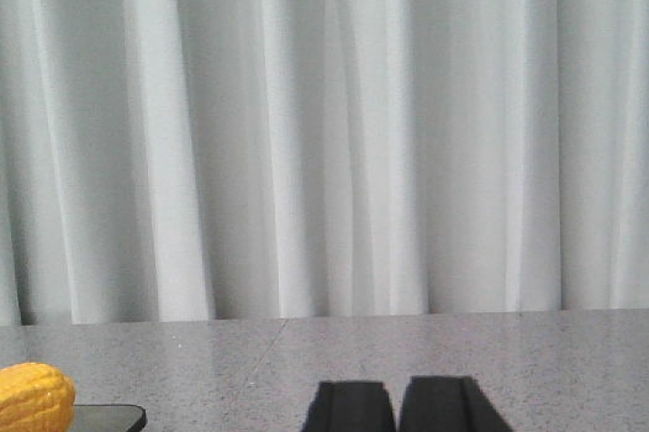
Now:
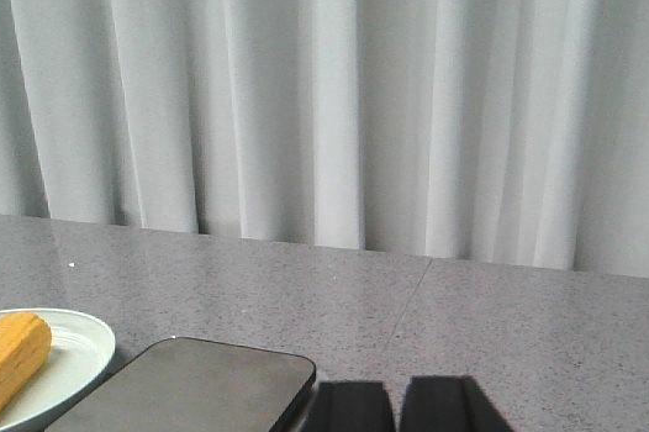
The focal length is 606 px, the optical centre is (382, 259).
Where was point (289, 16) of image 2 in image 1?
[116, 89]
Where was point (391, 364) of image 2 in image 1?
[241, 412]
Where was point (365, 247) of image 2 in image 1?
[216, 317]
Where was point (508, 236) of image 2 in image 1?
[363, 289]
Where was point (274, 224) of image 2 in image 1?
[111, 305]
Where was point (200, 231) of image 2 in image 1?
[24, 323]
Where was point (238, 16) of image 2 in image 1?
[59, 86]
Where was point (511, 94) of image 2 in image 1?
[347, 150]
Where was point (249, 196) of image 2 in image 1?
[80, 276]
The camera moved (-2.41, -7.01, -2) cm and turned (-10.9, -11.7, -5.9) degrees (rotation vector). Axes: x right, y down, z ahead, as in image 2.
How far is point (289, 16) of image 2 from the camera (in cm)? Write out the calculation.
In image 1: (116, 89)
Lens distortion: small
Without the rotation = (116, 89) rotated by (10.9, 11.7, 5.9) degrees = (263, -50)
Parallax in y = -50 − 16 = -66 px
Pixels from centre = -50 − 259 = -309 px
Depth = (focal length × move down − pixels from centre × move ahead) / parallax = (606 × (-7.01) − (-309) × (-2)) / (-66) = (-4248.06 − 618) / (-66) = -4866.06 / (-66) = 73.7 cm
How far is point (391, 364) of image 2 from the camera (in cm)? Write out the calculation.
In image 1: (241, 412)
Lens distortion: small
Without the rotation = (241, 412) rotated by (10.9, 11.7, 5.9) degrees = (361, 283)
Parallax in y = 283 − 364 = -81 px
Pixels from centre = 283 − 259 = 24 px
Depth = (focal length × move down − pixels from centre × move ahead) / parallax = (606 × (-7.01) − 24 × (-2)) / (-81) = (-4248.06 − (-48)) / (-81) = -4200.06 / (-81) = 51.9 cm
